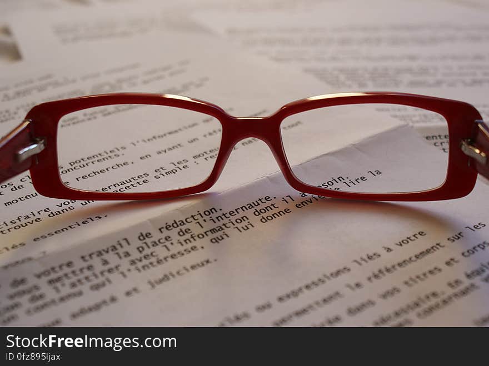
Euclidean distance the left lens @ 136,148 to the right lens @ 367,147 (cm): 7
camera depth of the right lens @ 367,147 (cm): 24
